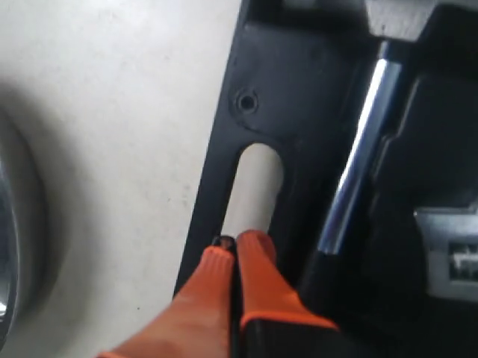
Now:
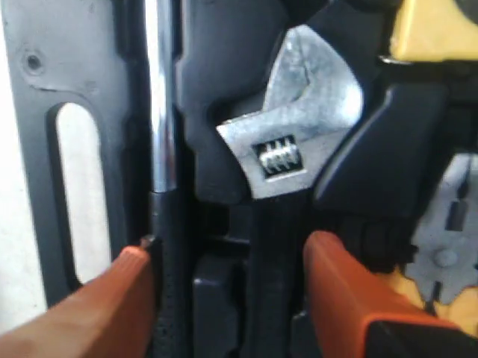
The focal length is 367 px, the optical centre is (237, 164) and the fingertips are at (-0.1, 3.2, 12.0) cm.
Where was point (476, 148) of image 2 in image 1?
out of view
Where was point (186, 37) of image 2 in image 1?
[404, 119]
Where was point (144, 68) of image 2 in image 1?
[348, 133]
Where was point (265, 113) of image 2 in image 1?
[474, 215]
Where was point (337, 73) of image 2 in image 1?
out of view
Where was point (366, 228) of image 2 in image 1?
out of view
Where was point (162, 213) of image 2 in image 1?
[316, 273]
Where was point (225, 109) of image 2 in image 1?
[422, 196]
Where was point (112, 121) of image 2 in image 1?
[301, 173]
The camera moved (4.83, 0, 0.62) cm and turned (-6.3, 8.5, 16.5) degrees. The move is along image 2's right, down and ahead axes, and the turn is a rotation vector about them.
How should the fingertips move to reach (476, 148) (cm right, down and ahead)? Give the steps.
Same point in image 1: out of view, so can't triangulate
Estimated depth ≈ 11.6 cm
Right of the camera = (x − centre x) × depth ÷ focal length = (476 − 237) × 11.6 ÷ 367 = 7.6 cm
Down from the camera = (y − centre y) × depth ÷ focal length = (148 − 164) × 11.6 ÷ 367 = -0.5 cm
Offset = (right, down, depth) − fingertips = (7.6, -0.5, 11.6) − (-0.1, 3.2, 12.0) = (7.7, -3.7, -0.4) cm
Between the fingers? no
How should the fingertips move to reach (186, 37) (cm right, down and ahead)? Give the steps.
Same point in image 1: (404, 119)
Lens distortion: small
With the camera's turn undone = (404, 119) rotated by (6.3, -8.5, -16.5) degrees = (322, 44)
Parallax in x = 322 − 186 = 136 px
Pixels from centre = 322 − 237 = 85 px
Depth = (focal length × move right − pixels from centre × move ahead) ÷ parallax = (367 × 4.83 − 85 × 0.62) ÷ 136 = (1772.61 − 52.7) ÷ 136 = 1719.91 ÷ 136 = 12.6 cm
Right of the camera = (x − centre x) × depth ÷ focal length = (186 − 237) × 12.6 ÷ 367 = -1.8 cm
Down from the camera = (y − centre y) × depth ÷ focal length = (37 − 164) × 12.6 ÷ 367 = -4.4 cm
Offset = (right, down, depth) − fingertips = (-1.8, -4.4, 12.6) − (-0.1, 3.2, 12.0) = (-1.7, -7.6, 0.6) cm
Between the fingers? no
